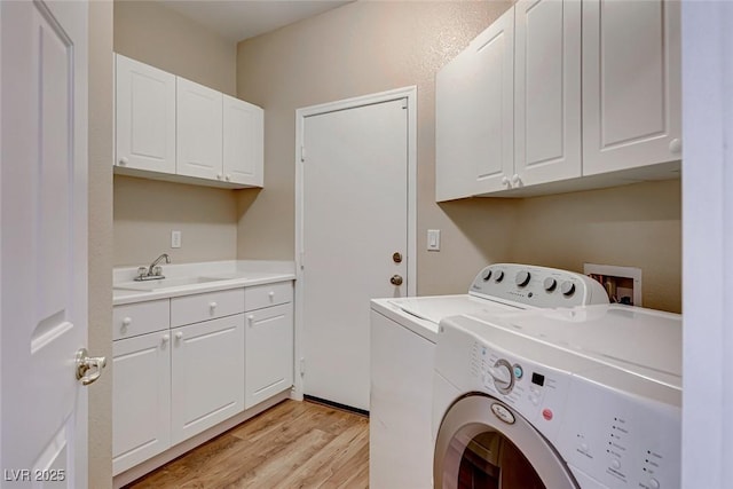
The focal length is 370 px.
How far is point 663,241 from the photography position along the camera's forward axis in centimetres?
129

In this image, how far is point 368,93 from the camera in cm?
247

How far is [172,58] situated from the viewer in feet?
8.51

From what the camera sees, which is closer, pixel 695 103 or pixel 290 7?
pixel 695 103

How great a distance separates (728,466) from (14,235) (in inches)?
32.9

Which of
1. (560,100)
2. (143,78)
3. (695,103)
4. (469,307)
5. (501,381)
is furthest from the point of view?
(143,78)

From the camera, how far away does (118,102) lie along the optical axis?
199 centimetres

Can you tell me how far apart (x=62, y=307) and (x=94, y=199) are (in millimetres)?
538

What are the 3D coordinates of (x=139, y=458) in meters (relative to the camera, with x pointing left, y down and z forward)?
(1.08, 1.02, 1.77)

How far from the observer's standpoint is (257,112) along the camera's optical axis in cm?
283

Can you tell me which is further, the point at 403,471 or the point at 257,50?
the point at 257,50

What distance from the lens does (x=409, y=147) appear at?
2.33 m

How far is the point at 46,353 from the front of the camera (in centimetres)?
61

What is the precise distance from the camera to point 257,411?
2480mm

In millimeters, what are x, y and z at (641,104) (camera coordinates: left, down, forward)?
(-729, -370, 983)

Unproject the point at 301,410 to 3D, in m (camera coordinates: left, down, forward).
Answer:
(0.45, 1.14, 2.56)

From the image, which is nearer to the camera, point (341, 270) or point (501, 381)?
point (501, 381)

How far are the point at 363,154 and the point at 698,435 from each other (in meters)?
2.33

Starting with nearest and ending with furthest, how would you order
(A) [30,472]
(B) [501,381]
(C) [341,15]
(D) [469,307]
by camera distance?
(A) [30,472] → (B) [501,381] → (D) [469,307] → (C) [341,15]

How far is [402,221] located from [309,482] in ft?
4.93

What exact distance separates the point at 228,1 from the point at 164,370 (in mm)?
2374

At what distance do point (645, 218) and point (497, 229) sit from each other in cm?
83

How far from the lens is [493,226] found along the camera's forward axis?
214 centimetres
